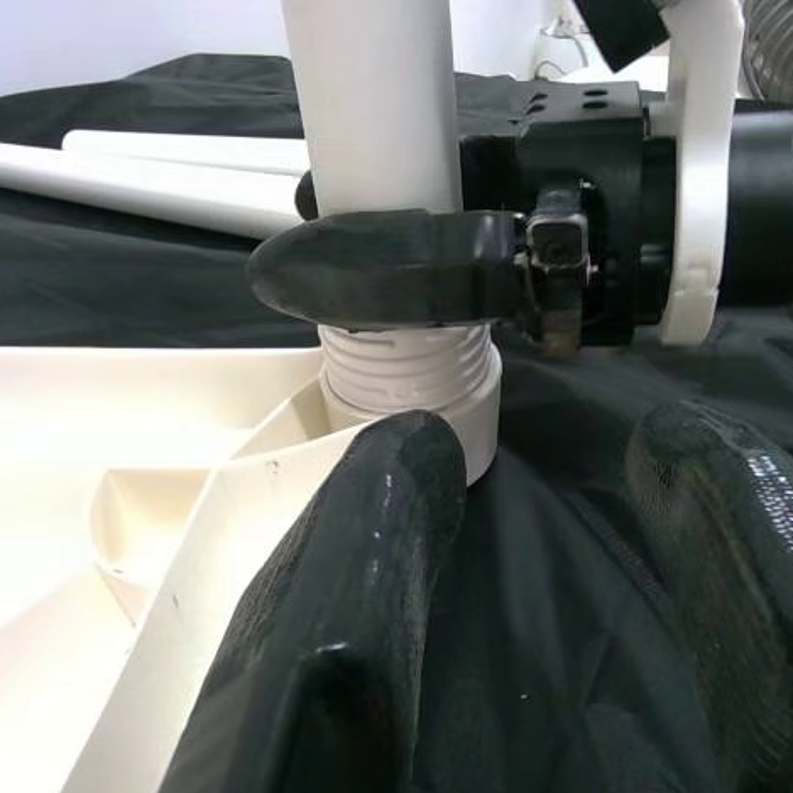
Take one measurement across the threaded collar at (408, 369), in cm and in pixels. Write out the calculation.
True size ≈ 4.3 cm
Edges: (324, 371), (489, 369)
Apparent size = √((489 − 324)² + (371 − 369)²) = 165 px
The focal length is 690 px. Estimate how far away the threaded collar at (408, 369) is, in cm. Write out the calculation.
Depth = focal length × true size ÷ apparent size = 690 × 4.3 ÷ 165 = 18.0 cm
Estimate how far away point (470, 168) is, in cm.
15.8
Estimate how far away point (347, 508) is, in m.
0.070
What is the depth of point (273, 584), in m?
0.065
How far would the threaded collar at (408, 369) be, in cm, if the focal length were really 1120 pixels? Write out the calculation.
Depth = focal length × true size ÷ apparent size = 1120 × 4.3 ÷ 165 = 29.2 cm
